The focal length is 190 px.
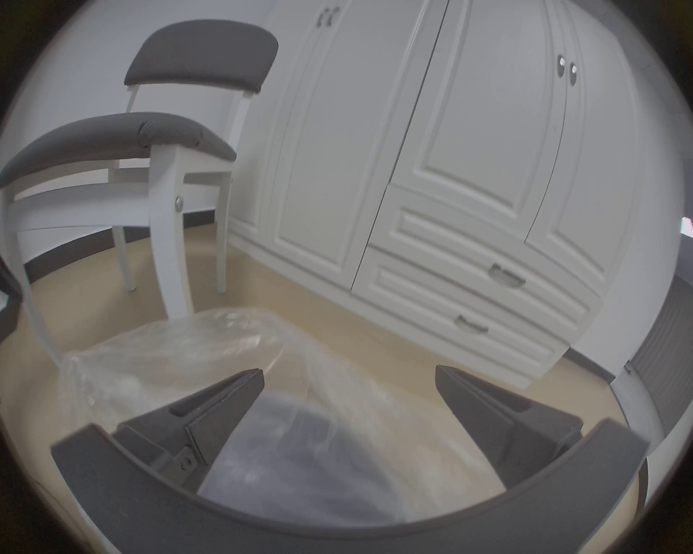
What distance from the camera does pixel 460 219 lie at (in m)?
0.42

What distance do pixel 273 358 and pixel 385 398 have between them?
0.29 meters

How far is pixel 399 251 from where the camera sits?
515mm

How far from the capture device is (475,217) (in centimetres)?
40.2

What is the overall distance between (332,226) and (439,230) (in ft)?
1.04

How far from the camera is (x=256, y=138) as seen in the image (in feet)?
1.89

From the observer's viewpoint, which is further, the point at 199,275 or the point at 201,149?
the point at 199,275

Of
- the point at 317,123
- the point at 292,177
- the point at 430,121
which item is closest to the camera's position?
the point at 430,121

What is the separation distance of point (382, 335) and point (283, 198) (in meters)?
0.59

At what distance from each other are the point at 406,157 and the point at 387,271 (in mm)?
324

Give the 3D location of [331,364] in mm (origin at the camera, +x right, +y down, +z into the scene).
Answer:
(-38, 223, 459)

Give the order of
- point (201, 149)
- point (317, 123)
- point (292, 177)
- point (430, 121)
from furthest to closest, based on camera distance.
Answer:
point (292, 177)
point (317, 123)
point (430, 121)
point (201, 149)

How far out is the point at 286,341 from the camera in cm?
48.1

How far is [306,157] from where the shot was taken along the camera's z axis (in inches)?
20.96

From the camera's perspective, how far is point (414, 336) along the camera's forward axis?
2.000 ft

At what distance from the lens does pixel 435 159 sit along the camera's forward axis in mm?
400

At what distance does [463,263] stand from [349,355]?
400mm

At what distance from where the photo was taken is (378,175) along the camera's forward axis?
18.51 inches

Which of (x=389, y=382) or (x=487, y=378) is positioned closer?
(x=389, y=382)

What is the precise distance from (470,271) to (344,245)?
37.8cm

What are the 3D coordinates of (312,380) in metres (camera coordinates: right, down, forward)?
(-0.080, 0.240, 0.402)

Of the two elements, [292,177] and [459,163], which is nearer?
[459,163]

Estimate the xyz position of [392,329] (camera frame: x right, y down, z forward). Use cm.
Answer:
(16.5, 17.9, 63.4)
